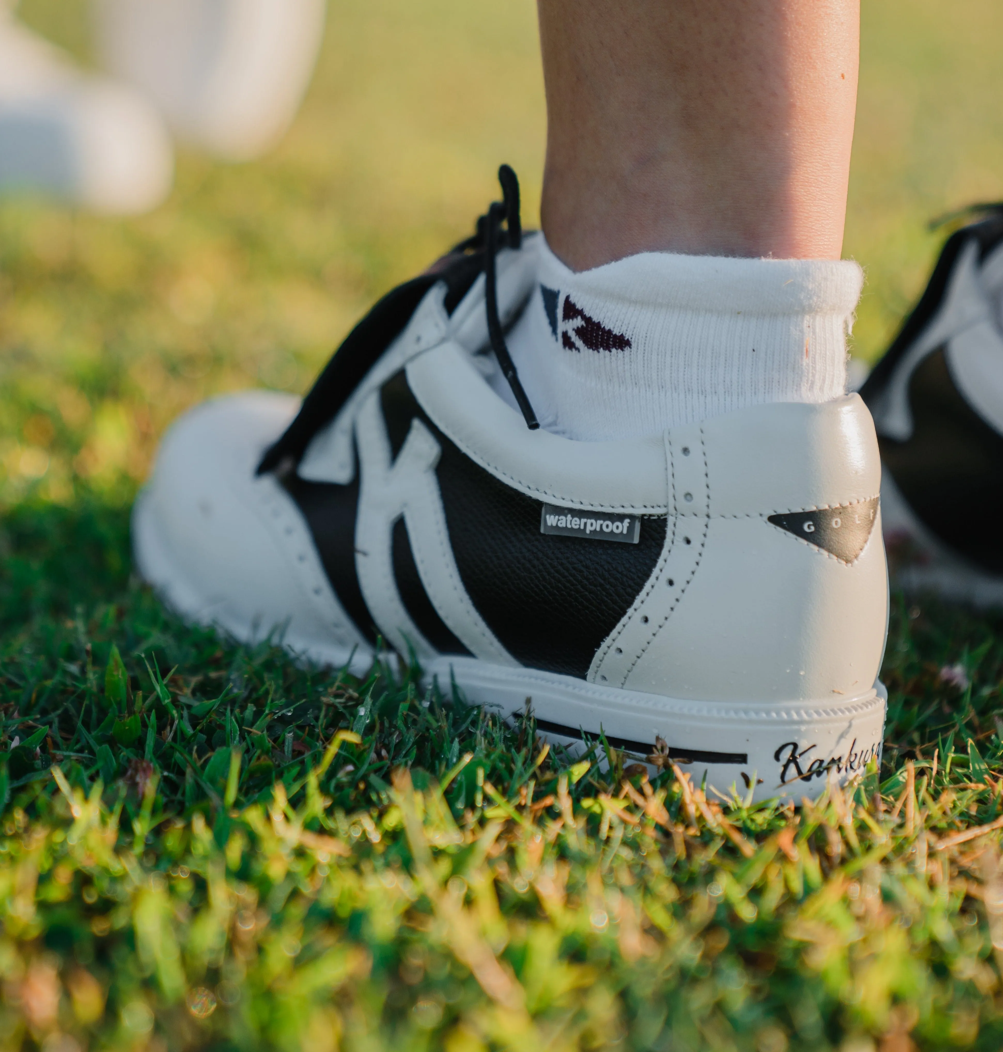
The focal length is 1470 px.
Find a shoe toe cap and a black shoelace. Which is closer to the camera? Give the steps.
Shoe toe cap: at (236, 531), depth: about 53.9 cm
Black shoelace: at (490, 278), depth: about 47.9 cm
Comparison: 47.9 < 53.9
Closer to the camera: black shoelace
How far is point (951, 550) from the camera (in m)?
0.574
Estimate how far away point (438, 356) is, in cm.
47.7
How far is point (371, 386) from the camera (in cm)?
50.4
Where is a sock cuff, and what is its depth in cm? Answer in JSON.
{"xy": [715, 284], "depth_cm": 41.6}
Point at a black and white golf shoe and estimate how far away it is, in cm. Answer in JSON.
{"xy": [544, 543], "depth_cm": 45.2}
